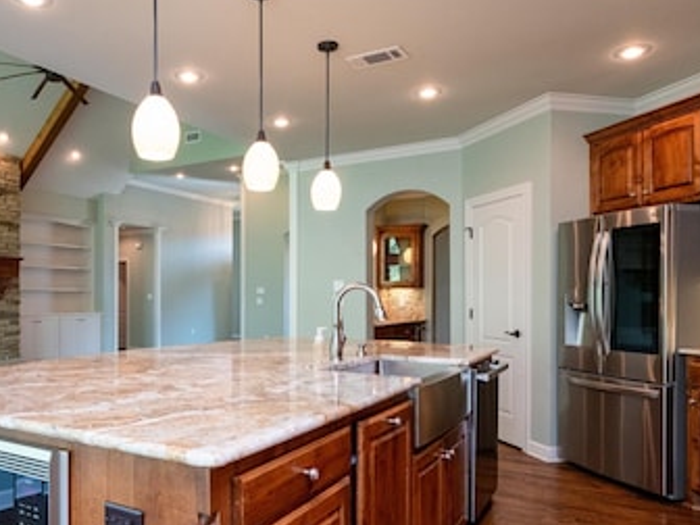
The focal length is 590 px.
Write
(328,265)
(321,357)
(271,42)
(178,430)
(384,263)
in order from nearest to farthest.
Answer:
(178,430), (321,357), (271,42), (328,265), (384,263)

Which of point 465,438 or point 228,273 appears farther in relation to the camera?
point 228,273

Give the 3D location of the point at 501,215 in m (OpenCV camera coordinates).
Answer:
(1.18, -0.37, 5.08)

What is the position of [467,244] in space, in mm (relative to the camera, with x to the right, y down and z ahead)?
(997, -146, 5465)

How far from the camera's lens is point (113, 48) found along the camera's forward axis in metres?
3.35

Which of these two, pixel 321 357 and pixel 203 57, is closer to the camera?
pixel 321 357

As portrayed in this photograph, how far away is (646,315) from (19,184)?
24.9 ft

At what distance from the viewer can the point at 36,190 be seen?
8.28 m

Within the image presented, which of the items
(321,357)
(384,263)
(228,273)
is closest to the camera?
(321,357)

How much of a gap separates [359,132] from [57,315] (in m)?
5.92

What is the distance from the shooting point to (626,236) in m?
3.96

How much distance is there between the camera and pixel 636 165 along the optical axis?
13.6 ft

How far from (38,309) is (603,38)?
7.98 metres

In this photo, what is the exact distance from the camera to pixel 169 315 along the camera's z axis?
34.4 feet

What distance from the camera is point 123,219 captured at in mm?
9541

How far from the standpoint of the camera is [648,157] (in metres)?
4.05

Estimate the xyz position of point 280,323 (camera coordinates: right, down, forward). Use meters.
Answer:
(-0.91, 0.78, 7.30)

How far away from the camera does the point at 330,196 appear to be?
3382 mm

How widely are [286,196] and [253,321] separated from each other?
1637mm

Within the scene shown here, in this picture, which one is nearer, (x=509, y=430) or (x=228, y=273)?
(x=509, y=430)

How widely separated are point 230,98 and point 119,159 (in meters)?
5.32

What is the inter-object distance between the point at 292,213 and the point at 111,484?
530 cm

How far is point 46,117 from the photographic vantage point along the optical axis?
7.42 meters
